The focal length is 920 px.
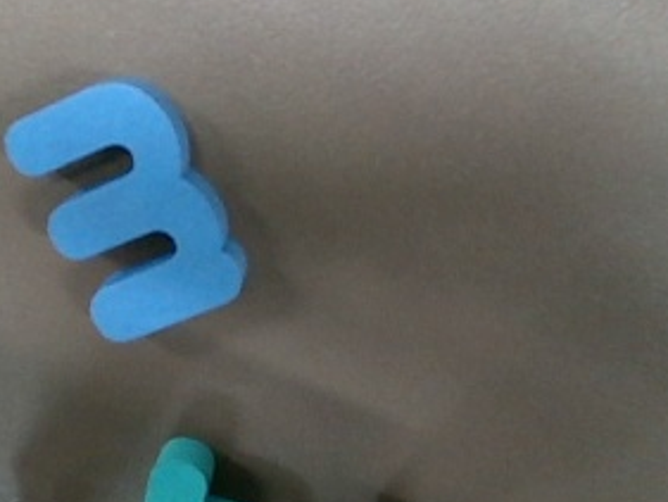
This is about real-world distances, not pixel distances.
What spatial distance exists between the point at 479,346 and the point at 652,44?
0.050 m

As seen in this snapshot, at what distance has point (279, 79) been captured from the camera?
0.131m

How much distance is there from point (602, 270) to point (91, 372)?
8.0 cm

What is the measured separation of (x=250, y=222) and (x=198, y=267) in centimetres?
1.1

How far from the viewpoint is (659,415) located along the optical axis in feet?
0.480

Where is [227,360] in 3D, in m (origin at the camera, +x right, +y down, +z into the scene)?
(-0.017, 0.017, 0.145)

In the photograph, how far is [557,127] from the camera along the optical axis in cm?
13.3

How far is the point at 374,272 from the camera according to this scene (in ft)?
0.460

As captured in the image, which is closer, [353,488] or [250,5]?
[250,5]

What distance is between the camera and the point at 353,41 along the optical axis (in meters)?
0.129

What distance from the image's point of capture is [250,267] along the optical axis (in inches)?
5.53

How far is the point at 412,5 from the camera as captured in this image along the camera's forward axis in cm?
12.8

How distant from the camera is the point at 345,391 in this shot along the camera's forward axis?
0.146m

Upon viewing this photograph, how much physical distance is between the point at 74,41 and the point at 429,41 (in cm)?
5.1

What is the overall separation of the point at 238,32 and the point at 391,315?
0.158ft

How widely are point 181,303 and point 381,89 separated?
4.2cm

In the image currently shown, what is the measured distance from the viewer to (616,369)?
14.4 centimetres

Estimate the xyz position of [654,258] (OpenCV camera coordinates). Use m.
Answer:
(0.046, 0.001, 0.138)

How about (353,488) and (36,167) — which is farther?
(353,488)

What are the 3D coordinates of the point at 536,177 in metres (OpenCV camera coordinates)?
(0.029, -0.011, 0.135)

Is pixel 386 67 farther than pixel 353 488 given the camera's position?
No
